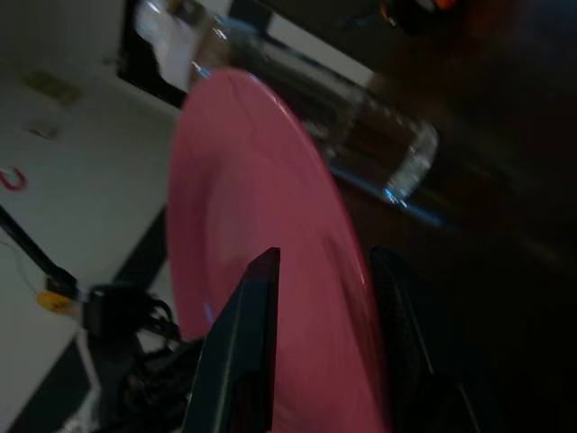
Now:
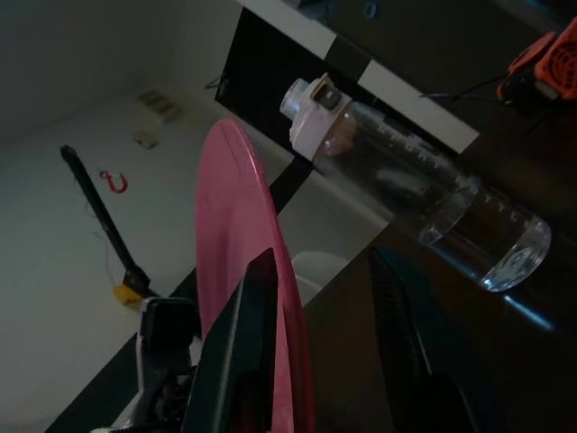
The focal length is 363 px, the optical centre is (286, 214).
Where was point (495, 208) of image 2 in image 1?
[382, 115]
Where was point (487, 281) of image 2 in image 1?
[387, 193]
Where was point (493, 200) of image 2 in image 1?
[379, 107]
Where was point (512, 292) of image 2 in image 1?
[408, 198]
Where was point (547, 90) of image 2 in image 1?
[424, 2]
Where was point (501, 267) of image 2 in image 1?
[398, 176]
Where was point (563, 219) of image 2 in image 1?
[448, 122]
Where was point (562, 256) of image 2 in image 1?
[448, 155]
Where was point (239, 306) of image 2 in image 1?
on the gripper
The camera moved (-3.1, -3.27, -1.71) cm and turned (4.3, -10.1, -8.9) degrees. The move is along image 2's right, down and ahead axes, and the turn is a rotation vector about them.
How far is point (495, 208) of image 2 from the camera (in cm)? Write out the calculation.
In image 1: (382, 115)
Lens distortion: small
Without the rotation = (382, 115) rotated by (-4.3, 10.1, 8.9) degrees = (465, 160)
Parallax in y = 160 - 208 = -48 px
Pixels from centre = 160 - 214 = -54 px
Depth = (focal length * move down - pixels from centre * move ahead) / parallax = (363 * (-3.27) - (-54) * (-1.71)) / (-48) = (-1187.01 - 92.34) / (-48) = -1279.35 / (-48) = 26.7 cm
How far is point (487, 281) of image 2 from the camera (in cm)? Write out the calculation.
In image 1: (387, 193)
Lens distortion: small
Without the rotation = (387, 193) rotated by (-4.3, 10.1, 8.9) degrees = (460, 242)
Parallax in y = 242 - 281 = -39 px
Pixels from centre = 242 - 214 = 28 px
Depth = (focal length * move down - pixels from centre * move ahead) / parallax = (363 * (-3.27) - 28 * (-1.71)) / (-39) = (-1187.01 - (-47.88)) / (-39) = -1139.13 / (-39) = 29.2 cm
